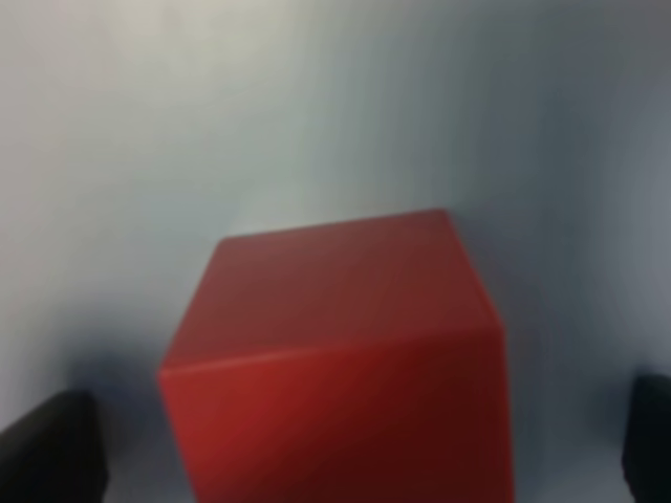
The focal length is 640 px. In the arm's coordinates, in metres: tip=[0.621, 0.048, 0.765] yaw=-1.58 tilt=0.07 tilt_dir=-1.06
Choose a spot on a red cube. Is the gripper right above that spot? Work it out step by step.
Red cube: at (333, 366)
Where the gripper would land: (340, 353)
Offset right in the image ≈ -0.005 m
Offset up in the image ≈ 0.026 m, after correcting for the viewing angle (in raw pixels, the point is below the landing spot)
Image right, in the arm's axes = (cos(yaw), sin(yaw)) = (cos(-1.58), sin(-1.58)) = (-0.009, -1.000)
Image up, in the arm's axes = (-sin(yaw), cos(yaw)) = (1.000, -0.009)
Move = offset right × image right + offset up × image up = -0.005 × (-0.009, -1.000) + 0.026 × (1.000, -0.009) = (0.026, 0.005) m
Goal = tip + move = (0.621, 0.048) + (0.026, 0.005) = (0.647, 0.053) m
Length of the move = √(0.026² + 0.005²) = 0.026 m
Lined up (within 0.02 m)? 0.026 ≥ 0.02, so no
